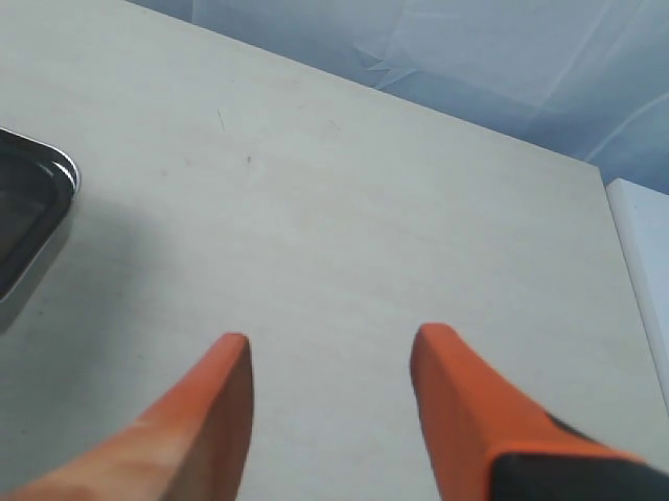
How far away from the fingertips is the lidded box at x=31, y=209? approximately 380 mm
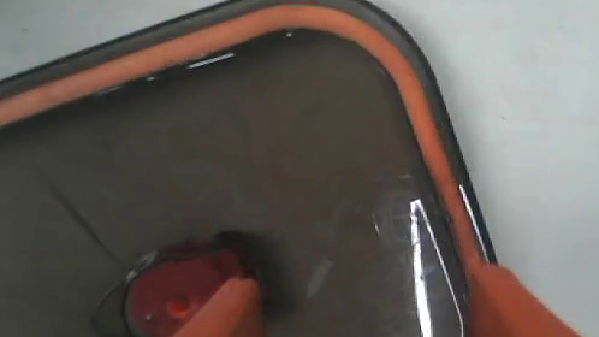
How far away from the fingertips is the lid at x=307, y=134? approximately 72 mm
